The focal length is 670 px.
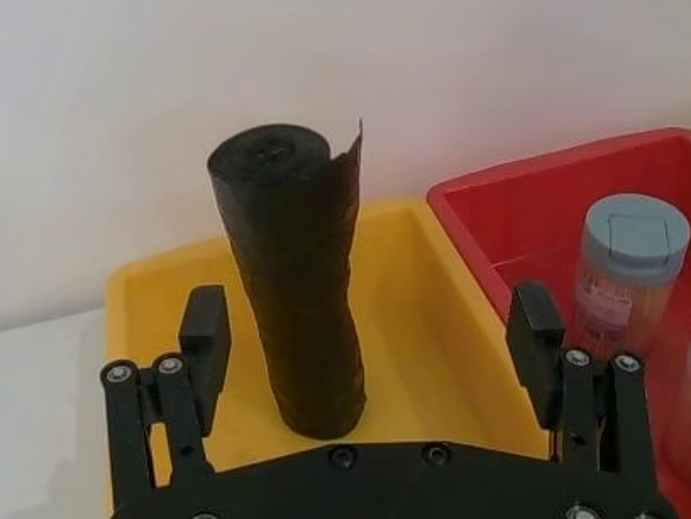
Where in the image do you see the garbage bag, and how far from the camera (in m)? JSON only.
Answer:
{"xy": [293, 282], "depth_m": 0.279}

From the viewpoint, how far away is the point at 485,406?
34.4 centimetres

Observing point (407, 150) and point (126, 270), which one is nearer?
point (126, 270)

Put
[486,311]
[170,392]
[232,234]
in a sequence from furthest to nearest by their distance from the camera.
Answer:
[486,311] > [232,234] > [170,392]

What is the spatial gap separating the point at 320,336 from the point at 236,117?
0.527 feet

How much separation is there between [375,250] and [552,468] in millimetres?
297

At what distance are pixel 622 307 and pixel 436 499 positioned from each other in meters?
0.28

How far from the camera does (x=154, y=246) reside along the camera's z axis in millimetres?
450

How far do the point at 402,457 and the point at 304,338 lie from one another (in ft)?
0.62

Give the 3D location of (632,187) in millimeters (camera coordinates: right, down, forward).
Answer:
(198, -50, 451)

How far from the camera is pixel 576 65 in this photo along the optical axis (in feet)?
1.44

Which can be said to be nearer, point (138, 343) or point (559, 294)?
point (138, 343)

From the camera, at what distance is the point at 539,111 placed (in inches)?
17.86

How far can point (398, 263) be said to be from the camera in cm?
41.5

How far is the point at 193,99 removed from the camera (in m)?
0.39

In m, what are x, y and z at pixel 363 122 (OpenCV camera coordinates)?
(0.011, -0.086, 0.418)

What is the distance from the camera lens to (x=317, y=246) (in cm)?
27.2

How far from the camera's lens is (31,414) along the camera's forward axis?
0.40 meters
